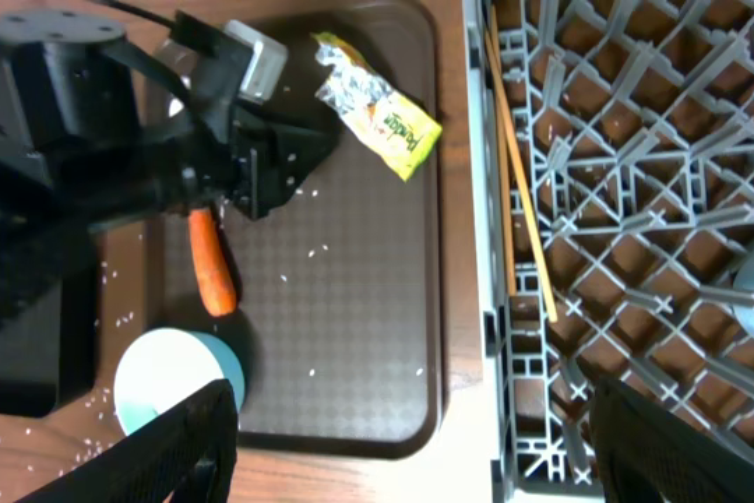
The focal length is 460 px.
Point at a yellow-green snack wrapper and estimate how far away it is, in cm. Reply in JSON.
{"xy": [387, 120], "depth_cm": 39.3}
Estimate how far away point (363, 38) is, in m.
0.418
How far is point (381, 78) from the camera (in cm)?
40.9
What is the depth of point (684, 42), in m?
0.351
